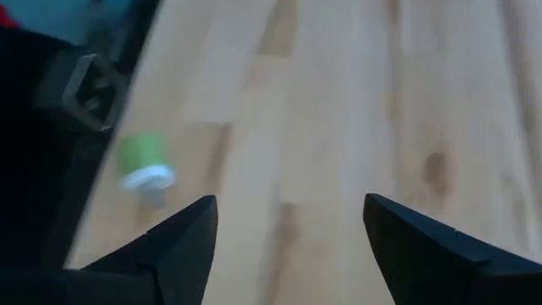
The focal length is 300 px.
Pixel column 127, row 100 is at a depth of 25 cm.
Pixel column 76, row 232 is at a depth of 21 cm.
Pixel column 463, row 104 is at a depth of 24 cm.
